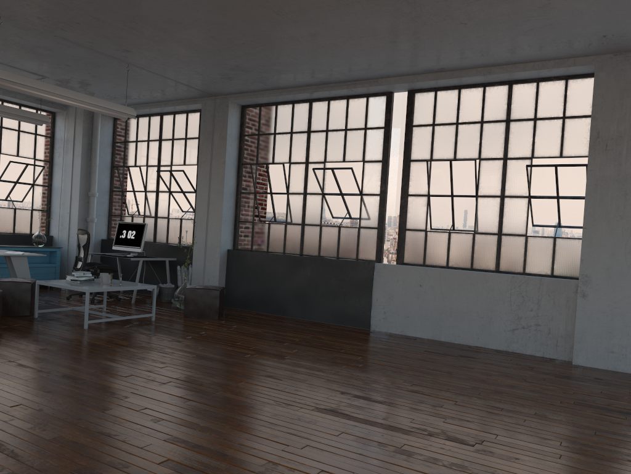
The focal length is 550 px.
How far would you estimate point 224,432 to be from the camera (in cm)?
318

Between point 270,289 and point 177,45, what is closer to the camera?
point 177,45

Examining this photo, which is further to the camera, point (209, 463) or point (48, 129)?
point (48, 129)

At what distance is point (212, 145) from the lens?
8.51 metres

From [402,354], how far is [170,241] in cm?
514

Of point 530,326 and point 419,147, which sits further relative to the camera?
point 419,147

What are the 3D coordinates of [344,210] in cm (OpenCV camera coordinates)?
(41, -61, 788)

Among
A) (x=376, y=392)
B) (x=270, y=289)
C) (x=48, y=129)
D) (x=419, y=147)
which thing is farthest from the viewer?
(x=48, y=129)

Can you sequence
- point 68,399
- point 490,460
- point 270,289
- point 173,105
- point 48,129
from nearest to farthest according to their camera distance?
point 490,460 < point 68,399 < point 270,289 < point 173,105 < point 48,129

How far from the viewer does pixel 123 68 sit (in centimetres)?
729

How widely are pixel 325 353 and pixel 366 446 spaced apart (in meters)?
2.45

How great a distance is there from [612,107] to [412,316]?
3.23 meters

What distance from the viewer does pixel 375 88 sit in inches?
282

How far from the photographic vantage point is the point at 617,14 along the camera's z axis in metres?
4.73

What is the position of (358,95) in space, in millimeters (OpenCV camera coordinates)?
(589, -2146, 7513)

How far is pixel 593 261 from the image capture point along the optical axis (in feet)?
18.8

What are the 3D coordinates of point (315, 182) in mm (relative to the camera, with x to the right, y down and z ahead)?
(4, -1008, 7897)

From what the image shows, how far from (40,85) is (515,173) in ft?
18.0

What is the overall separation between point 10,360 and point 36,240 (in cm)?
557

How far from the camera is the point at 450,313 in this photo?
670 cm

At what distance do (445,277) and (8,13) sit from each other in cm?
561

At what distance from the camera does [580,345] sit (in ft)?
19.0

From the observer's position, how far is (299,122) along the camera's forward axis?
8.05 metres
